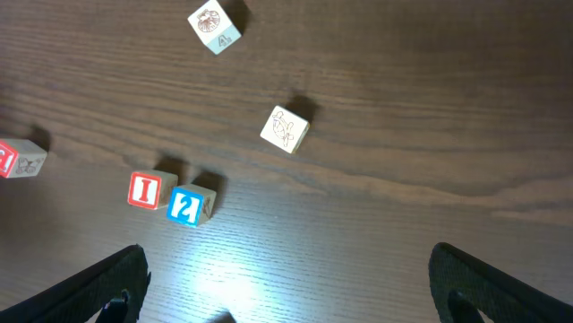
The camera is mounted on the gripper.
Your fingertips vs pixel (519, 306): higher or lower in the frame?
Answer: higher
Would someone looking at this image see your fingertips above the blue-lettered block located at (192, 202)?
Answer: no
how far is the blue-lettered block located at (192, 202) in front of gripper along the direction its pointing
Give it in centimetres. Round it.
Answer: 14cm
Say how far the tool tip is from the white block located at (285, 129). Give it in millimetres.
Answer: 156mm
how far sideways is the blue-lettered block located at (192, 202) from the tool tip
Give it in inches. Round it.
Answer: left: 3in
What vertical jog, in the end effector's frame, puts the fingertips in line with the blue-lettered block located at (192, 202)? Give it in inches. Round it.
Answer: down: 3in
